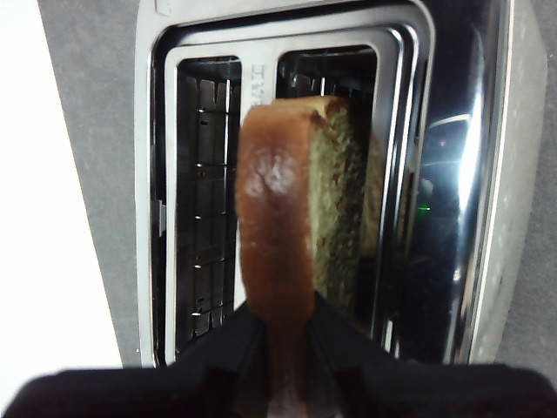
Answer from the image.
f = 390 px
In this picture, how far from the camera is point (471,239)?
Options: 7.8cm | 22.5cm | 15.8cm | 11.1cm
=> 11.1cm
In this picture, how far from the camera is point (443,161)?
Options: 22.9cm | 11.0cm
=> 11.0cm
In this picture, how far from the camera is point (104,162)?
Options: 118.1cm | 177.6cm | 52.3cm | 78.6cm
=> 52.3cm
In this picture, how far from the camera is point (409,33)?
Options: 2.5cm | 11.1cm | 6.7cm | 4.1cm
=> 11.1cm
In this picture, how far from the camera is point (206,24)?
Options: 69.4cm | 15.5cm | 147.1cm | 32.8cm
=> 15.5cm
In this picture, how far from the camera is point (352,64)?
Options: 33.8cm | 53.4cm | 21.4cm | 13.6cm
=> 13.6cm
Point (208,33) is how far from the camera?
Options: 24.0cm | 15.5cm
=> 15.5cm
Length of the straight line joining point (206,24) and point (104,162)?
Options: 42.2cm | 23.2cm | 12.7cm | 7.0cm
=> 42.2cm
